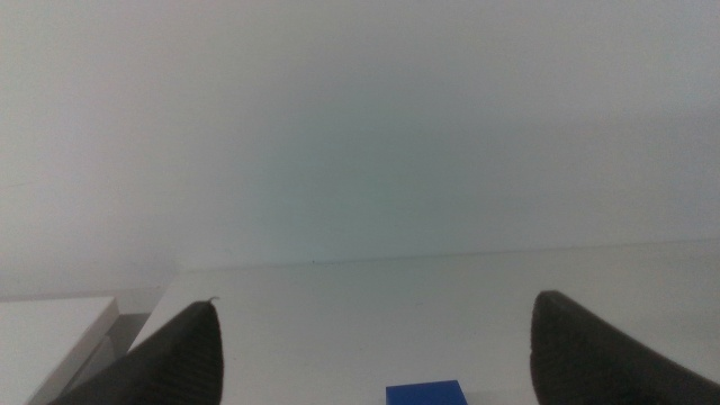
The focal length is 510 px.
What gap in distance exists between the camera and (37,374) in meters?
0.456

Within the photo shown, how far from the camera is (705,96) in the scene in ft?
1.959

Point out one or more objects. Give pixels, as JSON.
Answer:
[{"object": "blue cube", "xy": [428, 395]}]

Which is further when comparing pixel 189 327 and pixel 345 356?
pixel 345 356

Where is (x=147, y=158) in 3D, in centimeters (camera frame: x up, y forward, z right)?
(5.3, 60.3, -24.9)

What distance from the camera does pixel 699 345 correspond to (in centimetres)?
46.0

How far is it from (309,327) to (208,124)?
0.261m

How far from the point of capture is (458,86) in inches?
22.99

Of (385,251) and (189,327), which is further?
(385,251)

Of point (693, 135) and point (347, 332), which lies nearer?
point (347, 332)

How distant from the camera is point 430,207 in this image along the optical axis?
63.5 centimetres

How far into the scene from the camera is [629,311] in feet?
1.704

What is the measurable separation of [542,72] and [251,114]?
1.103ft

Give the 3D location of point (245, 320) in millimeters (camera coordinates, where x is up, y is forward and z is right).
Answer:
(-124, 539, -120)

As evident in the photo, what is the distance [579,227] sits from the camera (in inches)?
25.68

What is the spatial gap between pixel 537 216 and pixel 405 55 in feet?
0.858

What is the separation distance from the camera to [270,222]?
2.087ft

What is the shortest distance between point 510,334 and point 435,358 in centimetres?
8.3
